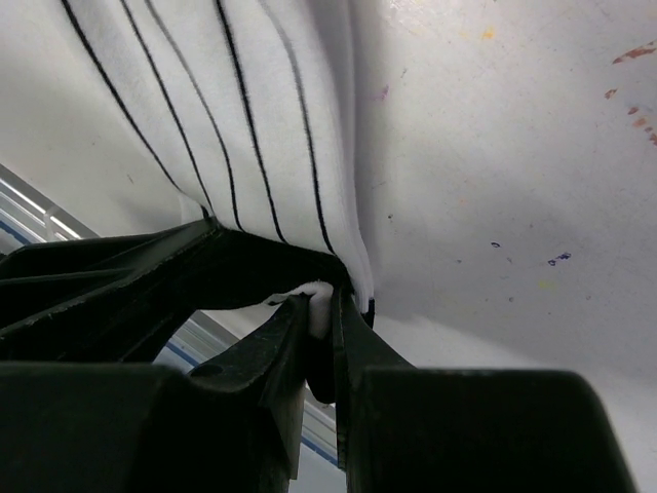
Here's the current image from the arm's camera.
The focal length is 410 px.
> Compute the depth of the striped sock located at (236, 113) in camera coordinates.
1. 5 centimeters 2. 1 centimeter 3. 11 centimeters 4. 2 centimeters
3
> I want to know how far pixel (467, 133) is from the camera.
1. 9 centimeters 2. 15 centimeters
1
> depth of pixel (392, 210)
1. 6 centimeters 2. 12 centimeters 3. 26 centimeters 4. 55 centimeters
2
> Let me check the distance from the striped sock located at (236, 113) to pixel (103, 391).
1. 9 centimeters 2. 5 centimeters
1
